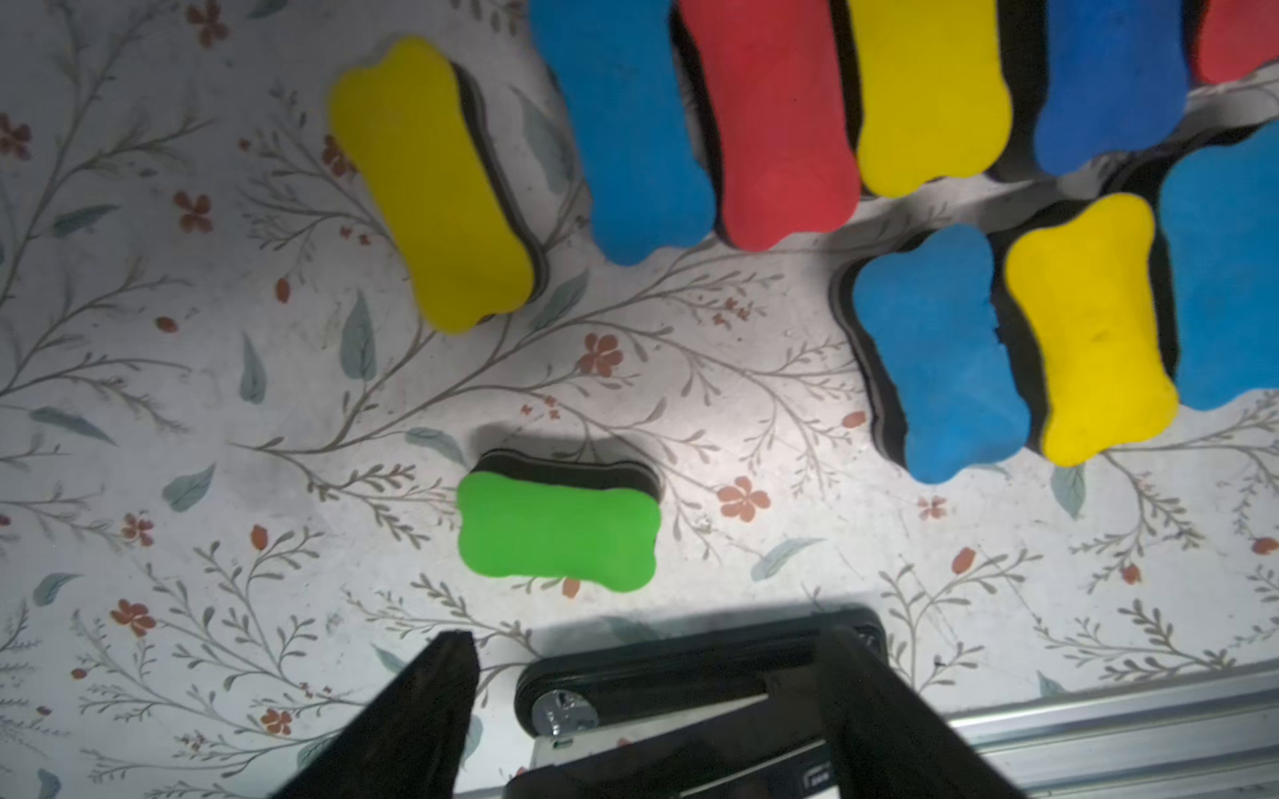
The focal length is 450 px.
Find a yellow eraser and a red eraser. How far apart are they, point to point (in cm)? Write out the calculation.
Yellow eraser: pixel (1076, 267), depth ≈ 12.1 cm
Red eraser: pixel (766, 42), depth ≈ 11.2 cm
Gap across the image ≈ 10.0 cm
Depth gap = 12.1 − 11.2 = 0.9 cm
Straight-line distance = √(gap across the image² + depth gap²) = √(10.0² + 0.9²) = 10.0 cm
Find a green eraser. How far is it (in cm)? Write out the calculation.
Location: (553, 520)
Edge pixels: (459, 511), (657, 530)
Apparent span = √((657 − 459)² + (530 − 511)²) = 199 px
Physical span ≈ 6.9 cm
Depth = focal length × physical span / apparent span = 450 × 6.9 / 199 = 15.6 cm
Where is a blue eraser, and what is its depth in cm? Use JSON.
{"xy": [606, 48], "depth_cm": 11.5}
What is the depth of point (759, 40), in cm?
11.2
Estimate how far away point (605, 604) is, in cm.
18.6
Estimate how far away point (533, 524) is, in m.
0.154
